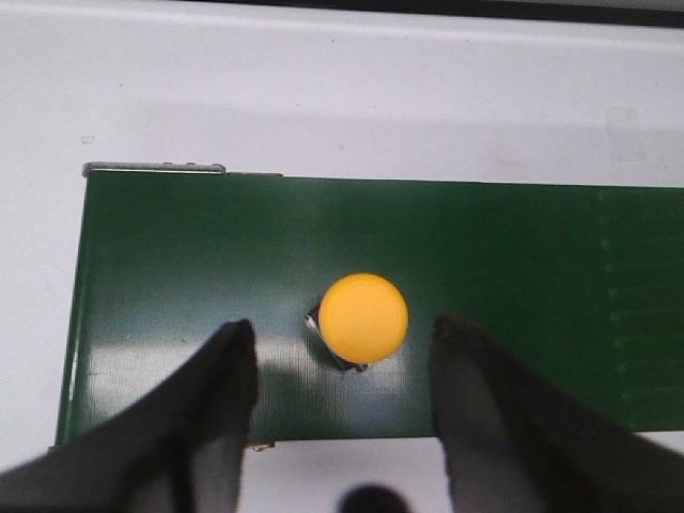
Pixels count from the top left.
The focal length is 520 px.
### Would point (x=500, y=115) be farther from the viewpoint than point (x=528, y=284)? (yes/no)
yes

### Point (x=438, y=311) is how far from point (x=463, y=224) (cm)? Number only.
5.4

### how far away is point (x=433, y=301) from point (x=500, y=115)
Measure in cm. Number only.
18.6

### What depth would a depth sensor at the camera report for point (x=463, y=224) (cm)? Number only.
31.0

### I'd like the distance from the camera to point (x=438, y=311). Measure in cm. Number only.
29.7

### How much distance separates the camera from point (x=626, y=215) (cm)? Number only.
32.2

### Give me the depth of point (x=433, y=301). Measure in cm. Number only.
29.8

